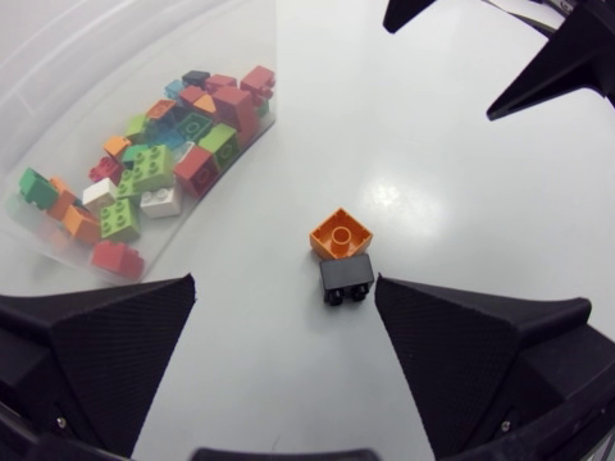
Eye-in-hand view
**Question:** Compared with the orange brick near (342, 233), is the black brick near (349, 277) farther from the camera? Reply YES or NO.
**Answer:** NO

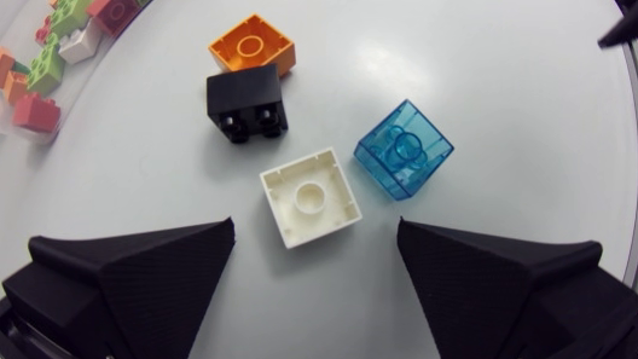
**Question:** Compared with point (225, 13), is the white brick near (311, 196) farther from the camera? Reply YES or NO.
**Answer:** NO

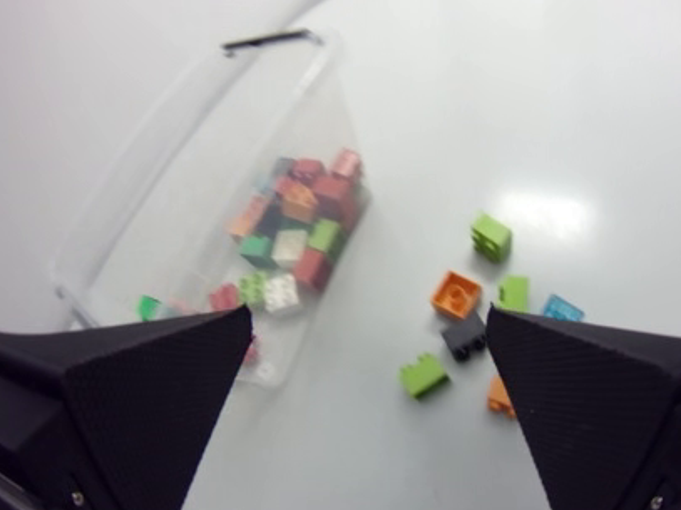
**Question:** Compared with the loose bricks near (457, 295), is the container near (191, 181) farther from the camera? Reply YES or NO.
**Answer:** YES

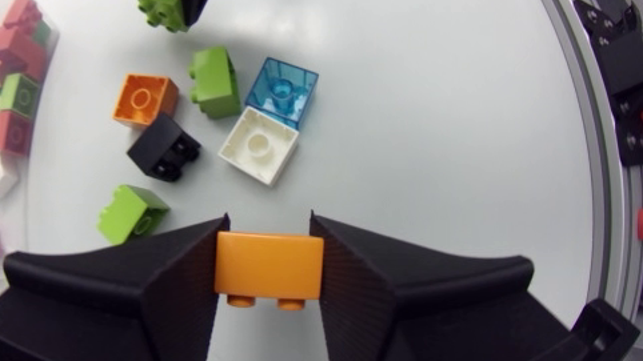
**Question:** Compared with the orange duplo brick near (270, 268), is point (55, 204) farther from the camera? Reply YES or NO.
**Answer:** YES

